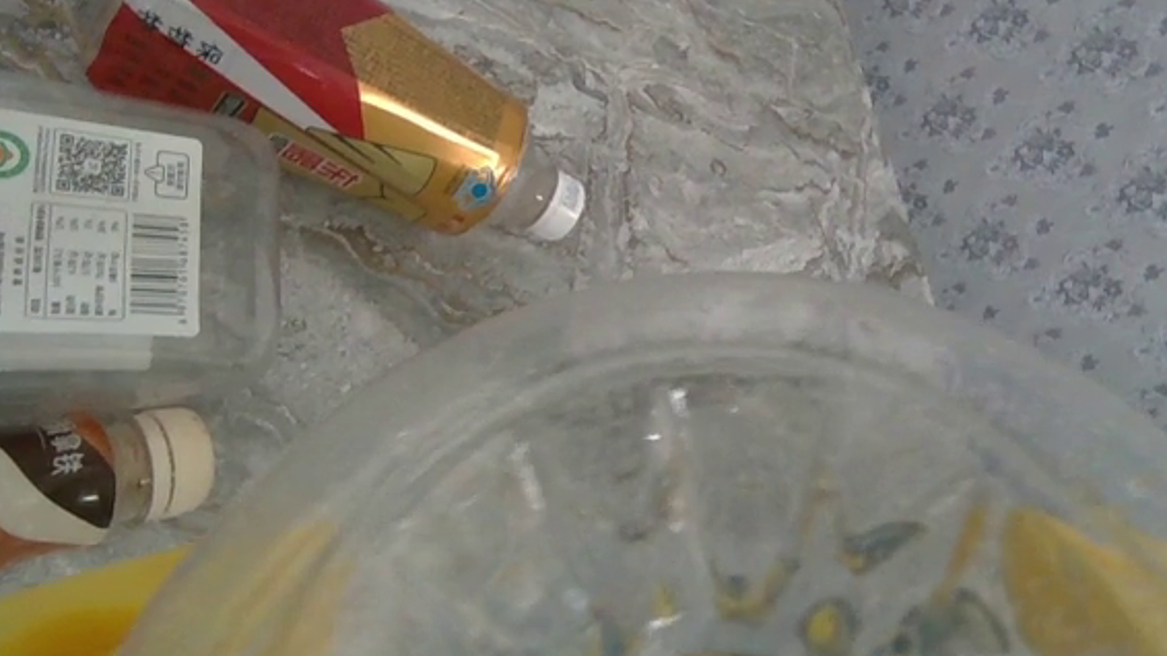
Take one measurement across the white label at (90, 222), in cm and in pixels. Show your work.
Actual span ≈ 5.9 cm
Opposite edges: (89, 332), (92, 122)
Span in the image = √((92 − 89)² + (332 − 122)²) = 210 px
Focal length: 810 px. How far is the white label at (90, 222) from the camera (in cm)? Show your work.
Depth = focal length × actual span ÷ span in the image = 810 × 5.9 ÷ 210 = 22.8 cm
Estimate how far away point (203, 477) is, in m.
0.238
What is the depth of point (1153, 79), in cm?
59.5
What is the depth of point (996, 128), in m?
0.678
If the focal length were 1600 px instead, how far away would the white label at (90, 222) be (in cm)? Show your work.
Depth = focal length × actual span ÷ span in the image = 1600 × 5.9 ÷ 210 = 45.0 cm
